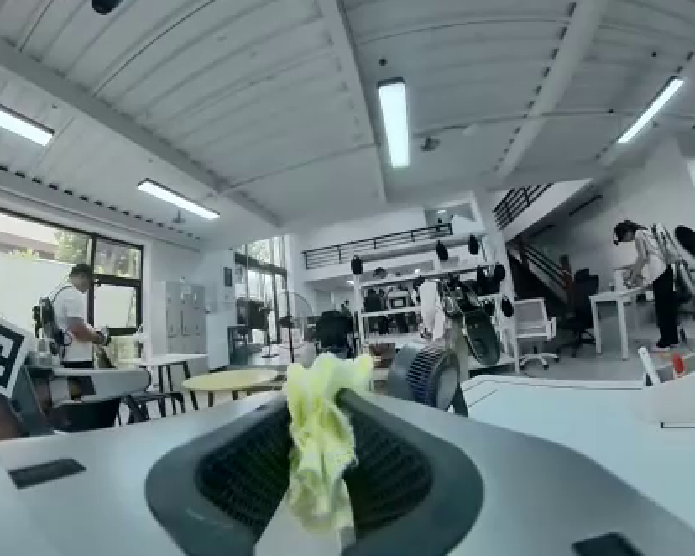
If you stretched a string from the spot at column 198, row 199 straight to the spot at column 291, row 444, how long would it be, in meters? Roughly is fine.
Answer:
3.8 metres
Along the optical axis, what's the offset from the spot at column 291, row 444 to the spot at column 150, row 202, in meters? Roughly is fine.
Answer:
2.9 metres
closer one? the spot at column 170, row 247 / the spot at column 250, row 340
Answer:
The spot at column 170, row 247
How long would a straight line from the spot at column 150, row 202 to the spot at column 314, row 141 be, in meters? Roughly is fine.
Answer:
2.6 metres
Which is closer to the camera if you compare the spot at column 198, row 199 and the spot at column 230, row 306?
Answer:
The spot at column 198, row 199
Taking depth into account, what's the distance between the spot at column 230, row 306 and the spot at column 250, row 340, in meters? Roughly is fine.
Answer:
0.8 metres
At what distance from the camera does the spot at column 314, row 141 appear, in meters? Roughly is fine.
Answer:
2.5 metres
